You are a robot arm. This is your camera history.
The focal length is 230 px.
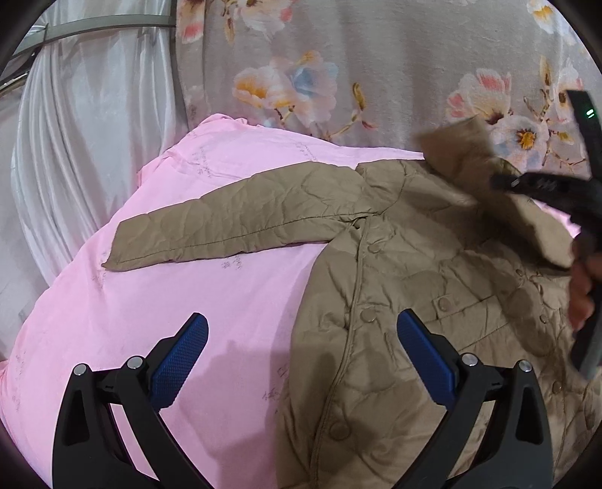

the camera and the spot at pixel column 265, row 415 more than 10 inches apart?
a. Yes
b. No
b
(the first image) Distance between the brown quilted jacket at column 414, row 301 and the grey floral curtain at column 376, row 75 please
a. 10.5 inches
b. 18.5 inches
b
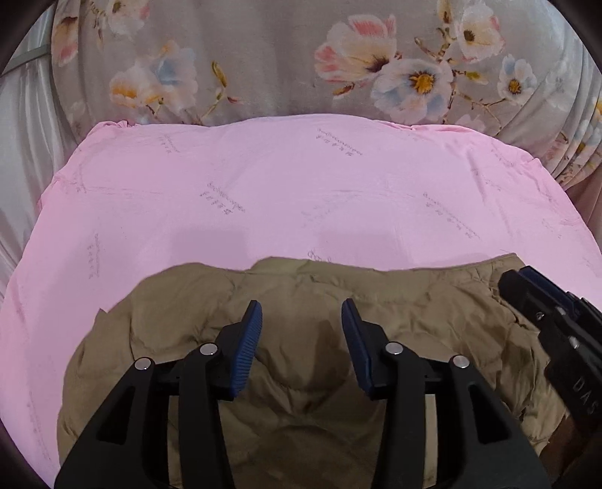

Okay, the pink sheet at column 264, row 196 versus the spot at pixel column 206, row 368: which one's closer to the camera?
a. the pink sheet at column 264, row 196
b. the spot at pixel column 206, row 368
b
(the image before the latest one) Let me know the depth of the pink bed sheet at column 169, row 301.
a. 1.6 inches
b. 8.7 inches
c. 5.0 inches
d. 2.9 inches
b
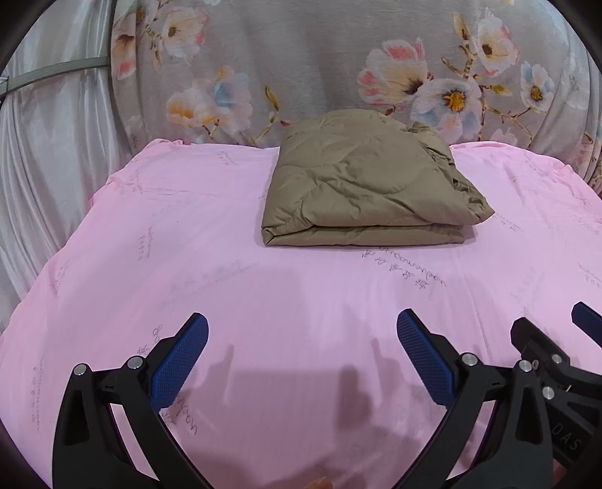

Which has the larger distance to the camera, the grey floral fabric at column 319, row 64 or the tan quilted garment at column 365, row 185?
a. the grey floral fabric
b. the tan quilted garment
a
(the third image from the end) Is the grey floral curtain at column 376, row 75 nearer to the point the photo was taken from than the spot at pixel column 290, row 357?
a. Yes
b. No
b
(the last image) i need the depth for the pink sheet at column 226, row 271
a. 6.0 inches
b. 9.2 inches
b
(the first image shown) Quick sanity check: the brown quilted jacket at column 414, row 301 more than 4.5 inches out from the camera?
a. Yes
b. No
a
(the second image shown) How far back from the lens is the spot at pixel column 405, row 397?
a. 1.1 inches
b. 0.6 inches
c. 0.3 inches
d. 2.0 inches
d
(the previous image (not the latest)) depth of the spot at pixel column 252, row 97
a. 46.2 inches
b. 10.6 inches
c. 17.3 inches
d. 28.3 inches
c
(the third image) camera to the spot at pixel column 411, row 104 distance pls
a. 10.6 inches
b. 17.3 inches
b
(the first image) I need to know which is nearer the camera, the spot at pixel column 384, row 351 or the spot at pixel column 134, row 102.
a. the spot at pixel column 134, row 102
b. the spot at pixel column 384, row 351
b
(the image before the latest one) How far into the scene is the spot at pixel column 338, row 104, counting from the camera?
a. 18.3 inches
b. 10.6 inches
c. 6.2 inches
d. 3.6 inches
a
